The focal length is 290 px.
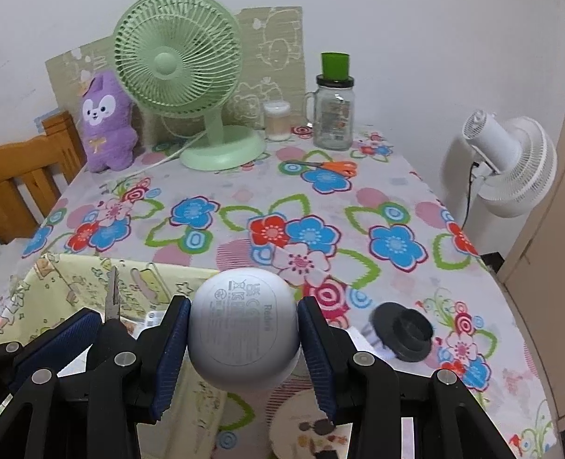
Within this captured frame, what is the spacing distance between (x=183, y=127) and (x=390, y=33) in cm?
53.6

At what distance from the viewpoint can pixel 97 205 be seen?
43.6 cm

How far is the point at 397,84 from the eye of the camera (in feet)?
1.976

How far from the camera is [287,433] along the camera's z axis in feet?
0.616

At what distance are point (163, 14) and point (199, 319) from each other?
397 mm

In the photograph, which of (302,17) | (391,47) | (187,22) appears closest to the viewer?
(187,22)

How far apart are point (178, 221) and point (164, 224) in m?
0.023

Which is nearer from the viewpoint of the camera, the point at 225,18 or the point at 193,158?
the point at 225,18

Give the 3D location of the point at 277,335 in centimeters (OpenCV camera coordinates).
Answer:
(-0.1, 3.9, 10.0)

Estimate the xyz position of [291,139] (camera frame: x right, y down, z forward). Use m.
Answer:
(0.023, -0.188, 0.587)

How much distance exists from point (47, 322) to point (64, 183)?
603 mm

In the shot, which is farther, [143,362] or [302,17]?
[302,17]

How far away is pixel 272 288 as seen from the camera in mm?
113

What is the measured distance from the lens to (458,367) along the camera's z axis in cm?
22.4

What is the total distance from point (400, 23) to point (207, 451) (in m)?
0.788

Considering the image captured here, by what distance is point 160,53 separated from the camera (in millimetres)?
319

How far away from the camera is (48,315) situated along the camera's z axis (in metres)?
0.207

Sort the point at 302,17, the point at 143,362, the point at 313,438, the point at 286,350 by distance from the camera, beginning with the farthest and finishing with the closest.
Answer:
1. the point at 302,17
2. the point at 313,438
3. the point at 286,350
4. the point at 143,362

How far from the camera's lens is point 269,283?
0.377 ft

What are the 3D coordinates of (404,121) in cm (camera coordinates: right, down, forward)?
(32.7, -27.8, 66.8)

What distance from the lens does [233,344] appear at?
0.099 meters

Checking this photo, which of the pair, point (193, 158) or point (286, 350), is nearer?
point (286, 350)

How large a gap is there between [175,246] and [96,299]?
13.7 cm
